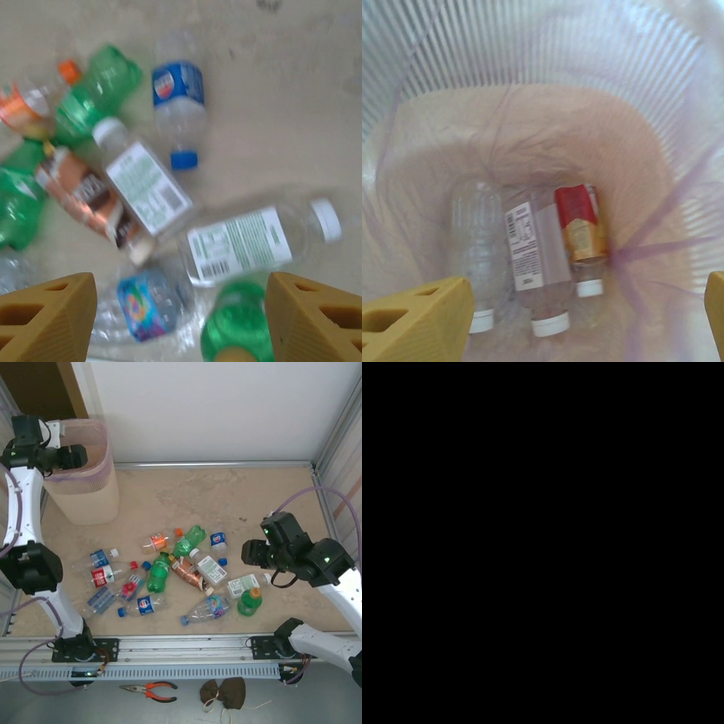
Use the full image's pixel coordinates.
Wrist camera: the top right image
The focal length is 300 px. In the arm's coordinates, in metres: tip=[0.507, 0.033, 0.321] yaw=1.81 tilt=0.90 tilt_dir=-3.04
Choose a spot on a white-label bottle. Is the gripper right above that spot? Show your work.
White-label bottle: at (526, 249)
Where the gripper would land: (546, 306)
Offset right in the picture ≈ -0.025 m
Offset up in the picture ≈ 0.061 m
Picture right, in the arm's axes = (cos(yaw), sin(yaw)) = (cos(1.81), sin(1.81)) = (-0.237, 0.972)
Picture up, in the arm's axes = (-sin(yaw), cos(yaw)) = (-0.972, -0.237)
Move = offset right × picture right + offset up × picture up = -0.025 × (-0.237, 0.972) + 0.061 × (-0.972, -0.237) = (-0.053, -0.039) m
Target = tip + move = (0.507, 0.033) + (-0.053, -0.039) = (0.454, -0.006) m
Length of the move = √((-0.053)² + (-0.039)²) = 0.066 m
Lined up (within 0.02 m)? 0.066 ≥ 0.02, so no
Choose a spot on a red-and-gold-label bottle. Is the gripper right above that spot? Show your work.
Red-and-gold-label bottle: at (581, 222)
Where the gripper would land: (546, 306)
Offset right in the picture ≈ 0.034 m
Offset up in the picture ≈ 0.090 m
Picture right, in the arm's axes = (cos(yaw), sin(yaw)) = (cos(1.81), sin(1.81)) = (-0.237, 0.972)
Picture up, in the arm's axes = (-sin(yaw), cos(yaw)) = (-0.972, -0.237)
Move = offset right × picture right + offset up × picture up = 0.034 × (-0.237, 0.972) + 0.090 × (-0.972, -0.237) = (-0.096, 0.012) m
Target = tip + move = (0.507, 0.033) + (-0.096, 0.012) = (0.411, 0.045) m
Length of the move = √((-0.096)² + 0.012²) = 0.097 m
Lined up (within 0.02 m)? 0.097 ≥ 0.02, so no
